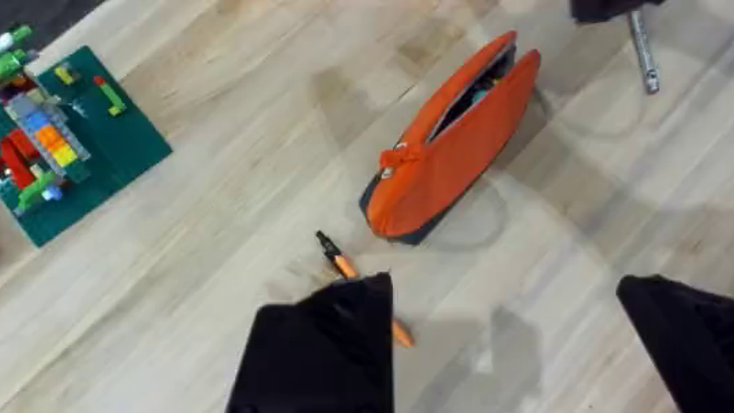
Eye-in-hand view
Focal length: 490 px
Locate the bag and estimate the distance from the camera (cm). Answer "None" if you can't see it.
x=453, y=136, 43 centimeters
